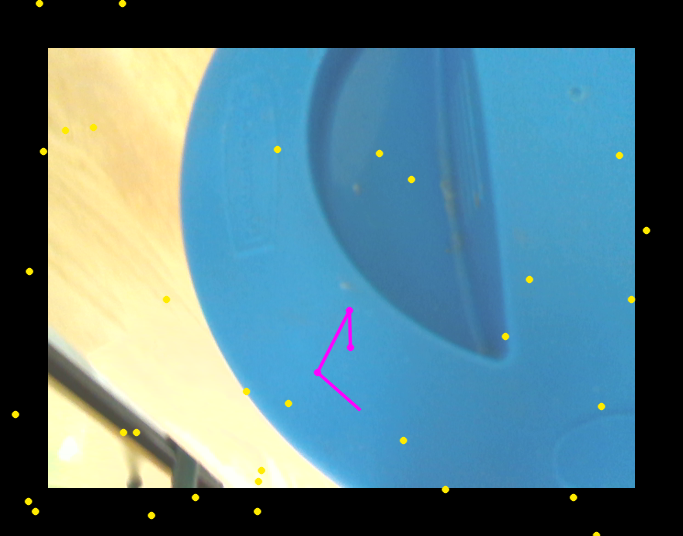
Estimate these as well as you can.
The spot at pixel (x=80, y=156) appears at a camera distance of 32.7 cm.
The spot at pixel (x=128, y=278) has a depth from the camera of 37.6 cm.
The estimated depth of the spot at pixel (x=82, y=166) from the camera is 33.0 cm.
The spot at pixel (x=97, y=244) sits 35.9 cm from the camera.
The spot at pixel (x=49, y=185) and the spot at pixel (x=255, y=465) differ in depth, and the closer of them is the spot at pixel (x=49, y=185).
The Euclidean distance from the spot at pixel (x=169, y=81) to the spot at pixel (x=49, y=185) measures 9.8 cm.
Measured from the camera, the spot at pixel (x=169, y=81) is 31.0 cm away.
